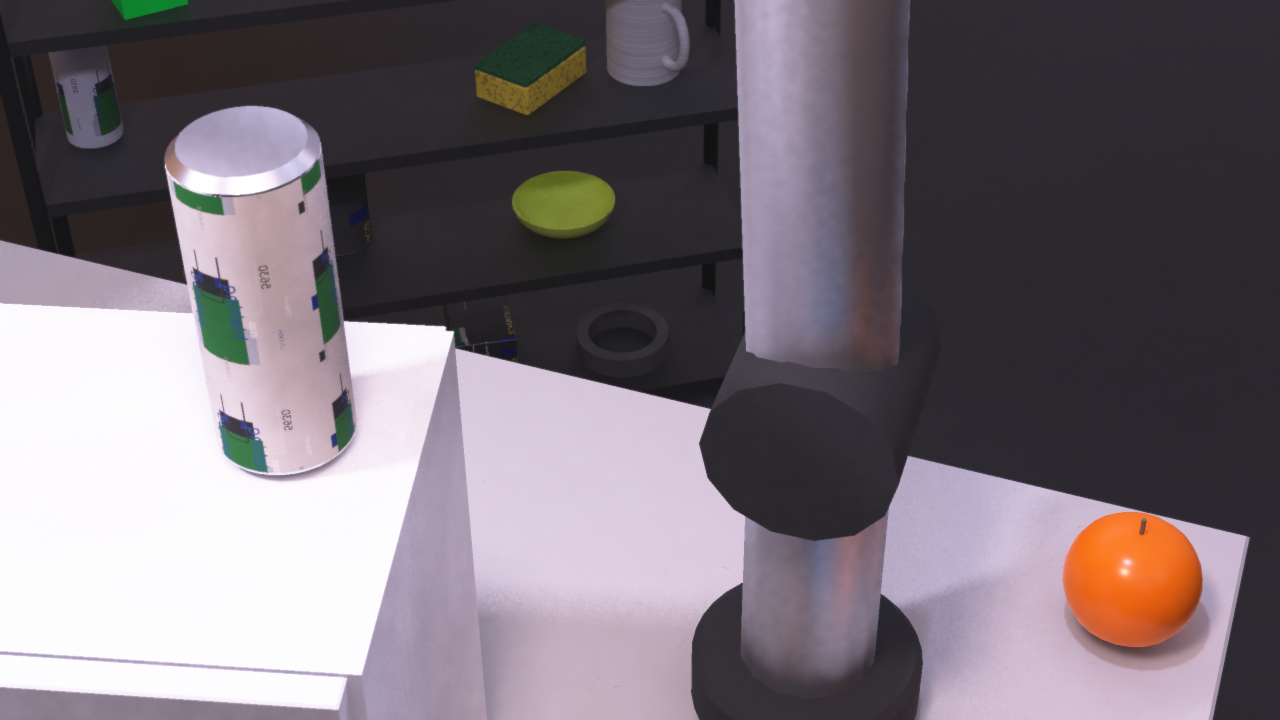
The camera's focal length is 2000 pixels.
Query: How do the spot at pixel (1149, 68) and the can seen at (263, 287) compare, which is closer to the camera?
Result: the can seen at (263, 287)
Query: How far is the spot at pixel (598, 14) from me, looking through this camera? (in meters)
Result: roughly 2.82 m
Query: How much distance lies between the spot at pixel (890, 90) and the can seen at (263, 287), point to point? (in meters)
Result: roughly 0.26 m
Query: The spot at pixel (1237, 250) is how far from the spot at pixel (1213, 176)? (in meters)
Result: roughly 0.16 m
